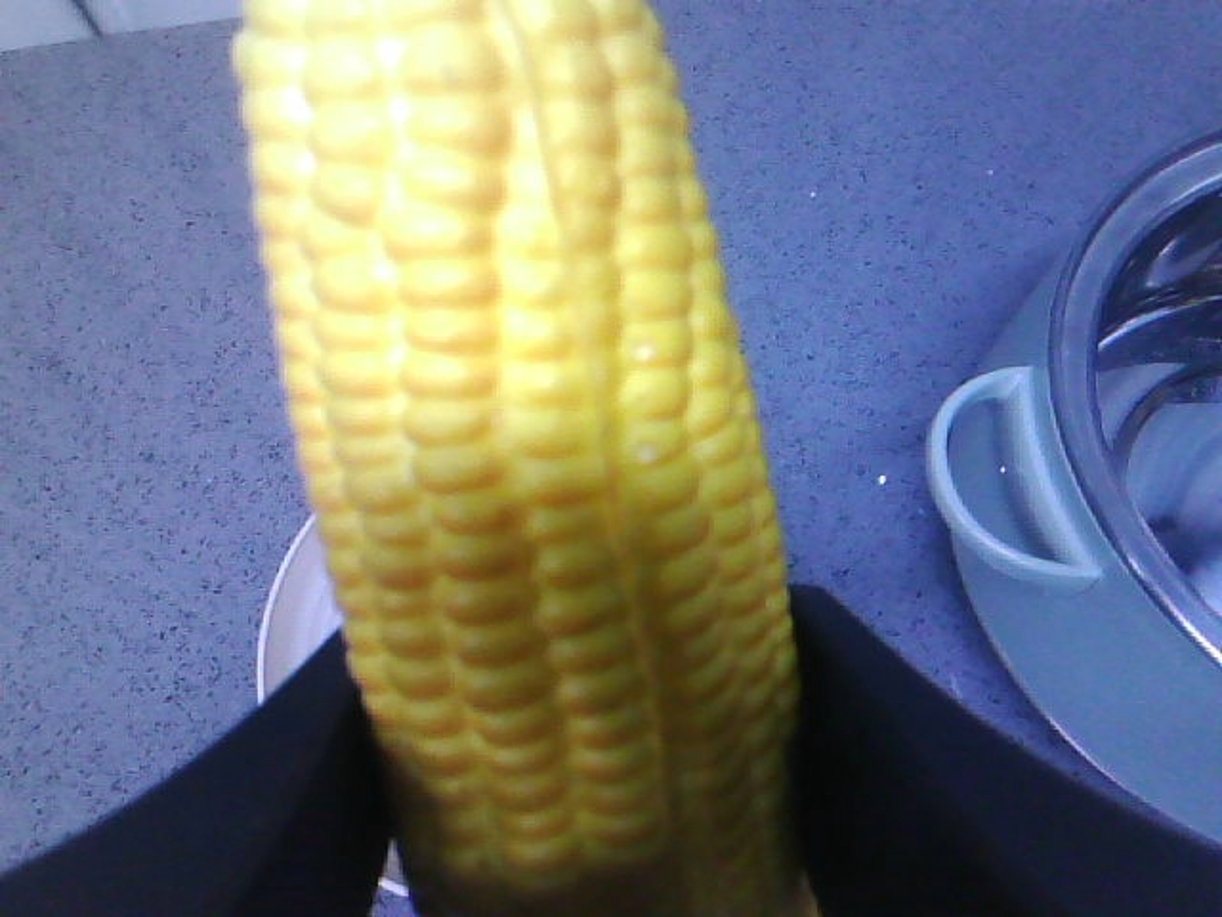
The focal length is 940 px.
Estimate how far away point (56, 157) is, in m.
0.55
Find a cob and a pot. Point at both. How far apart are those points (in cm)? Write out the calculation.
Cob: at (535, 442), depth: about 7.9 cm
Pot: at (1117, 595), depth: about 28.5 cm
Offset in the image plane: about 17.1 cm
Depth offset = 28.5 - 7.9 = 20.6 cm
Straight-line distance = sqrt(offset in the image plane^2 + depth offset^2) = sqrt(17.1^2 + 20.6^2) = 26.8 cm
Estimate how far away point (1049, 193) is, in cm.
48.3
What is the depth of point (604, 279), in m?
0.08
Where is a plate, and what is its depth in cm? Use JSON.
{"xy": [289, 612], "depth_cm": 39.8}
